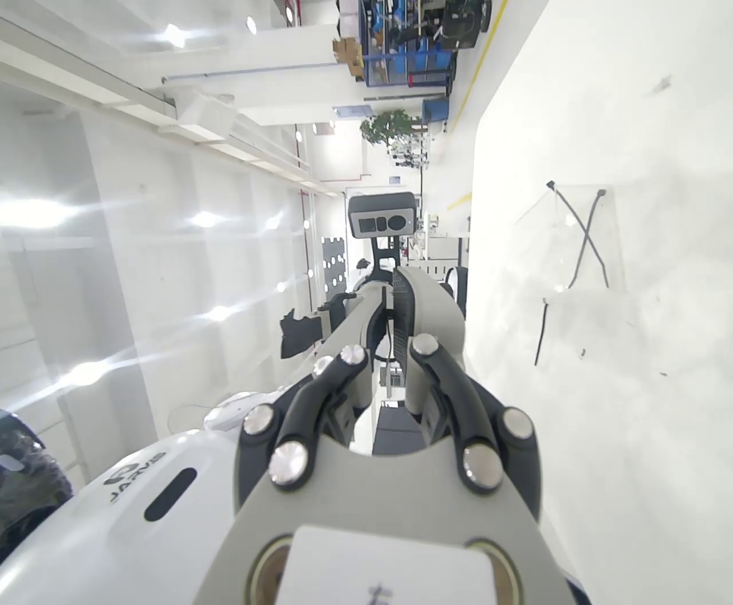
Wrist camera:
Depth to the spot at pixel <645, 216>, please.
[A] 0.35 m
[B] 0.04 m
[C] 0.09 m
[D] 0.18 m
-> D
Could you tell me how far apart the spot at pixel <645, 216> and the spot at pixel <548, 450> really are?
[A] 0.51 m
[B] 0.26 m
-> B
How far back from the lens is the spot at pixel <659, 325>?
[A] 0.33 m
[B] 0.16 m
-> B
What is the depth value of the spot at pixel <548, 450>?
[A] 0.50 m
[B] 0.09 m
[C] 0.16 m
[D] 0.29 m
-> D
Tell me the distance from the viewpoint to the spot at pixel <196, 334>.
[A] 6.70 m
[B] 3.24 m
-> A
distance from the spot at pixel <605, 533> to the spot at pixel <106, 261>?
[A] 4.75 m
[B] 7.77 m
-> B
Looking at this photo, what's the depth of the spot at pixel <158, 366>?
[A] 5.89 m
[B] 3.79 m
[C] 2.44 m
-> A
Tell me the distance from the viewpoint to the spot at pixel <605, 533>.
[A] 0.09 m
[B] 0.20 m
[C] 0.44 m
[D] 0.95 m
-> B
